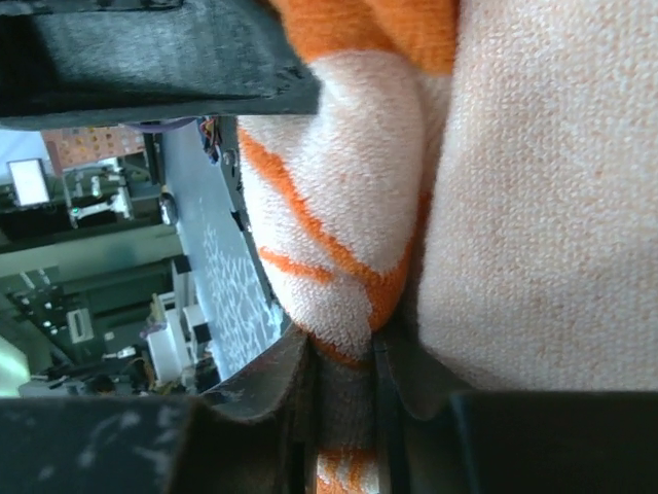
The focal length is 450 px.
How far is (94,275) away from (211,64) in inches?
190.24

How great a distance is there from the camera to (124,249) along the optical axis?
4470mm

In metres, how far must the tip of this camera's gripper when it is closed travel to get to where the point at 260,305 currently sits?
0.23

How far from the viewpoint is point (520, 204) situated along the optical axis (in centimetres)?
8.8

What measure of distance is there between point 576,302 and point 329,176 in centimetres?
5.8

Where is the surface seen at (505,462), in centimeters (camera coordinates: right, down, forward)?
(1.6, 2.0, 3.9)

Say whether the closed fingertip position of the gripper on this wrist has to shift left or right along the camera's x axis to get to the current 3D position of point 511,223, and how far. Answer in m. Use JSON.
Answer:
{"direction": "right", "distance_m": 0.030}

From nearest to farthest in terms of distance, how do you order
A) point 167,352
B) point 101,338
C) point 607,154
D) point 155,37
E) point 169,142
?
point 607,154
point 155,37
point 169,142
point 167,352
point 101,338

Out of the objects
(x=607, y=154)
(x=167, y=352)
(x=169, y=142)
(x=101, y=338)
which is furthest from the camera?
(x=101, y=338)

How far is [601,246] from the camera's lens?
0.08m

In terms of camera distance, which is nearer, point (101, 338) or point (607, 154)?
point (607, 154)

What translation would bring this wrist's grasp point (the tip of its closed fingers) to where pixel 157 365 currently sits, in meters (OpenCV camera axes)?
(-0.352, 0.218, 0.775)

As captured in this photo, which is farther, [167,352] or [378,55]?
[167,352]

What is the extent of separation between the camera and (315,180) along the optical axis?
100 mm

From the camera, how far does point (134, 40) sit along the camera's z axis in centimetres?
9.7

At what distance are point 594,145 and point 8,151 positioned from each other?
3.77 metres

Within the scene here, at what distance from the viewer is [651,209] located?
70mm

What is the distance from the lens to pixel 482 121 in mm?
86

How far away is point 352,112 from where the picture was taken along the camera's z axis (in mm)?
92

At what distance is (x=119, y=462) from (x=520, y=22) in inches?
3.39

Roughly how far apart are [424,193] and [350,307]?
1.29 inches

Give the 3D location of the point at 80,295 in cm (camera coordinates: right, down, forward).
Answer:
(-232.8, 46.0, 435.8)

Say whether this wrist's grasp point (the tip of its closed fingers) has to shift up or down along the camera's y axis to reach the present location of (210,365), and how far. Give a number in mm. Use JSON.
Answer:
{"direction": "down", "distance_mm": 180}

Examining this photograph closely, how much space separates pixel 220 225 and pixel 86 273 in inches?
176.53

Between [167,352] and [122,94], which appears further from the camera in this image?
[167,352]

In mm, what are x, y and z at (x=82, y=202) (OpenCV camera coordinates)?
(-1541, -281, 2912)

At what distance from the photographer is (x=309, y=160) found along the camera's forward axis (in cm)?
10.0
